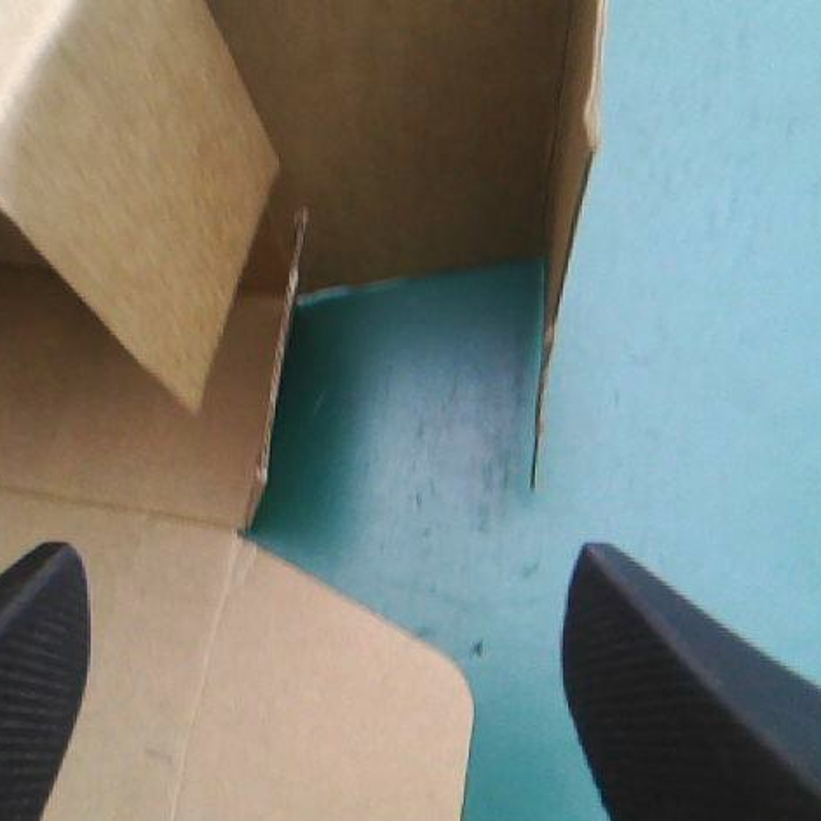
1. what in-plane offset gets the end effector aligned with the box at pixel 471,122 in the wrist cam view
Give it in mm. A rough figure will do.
Right by 49 mm / up by 52 mm
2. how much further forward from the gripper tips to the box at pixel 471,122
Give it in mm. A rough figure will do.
About 184 mm
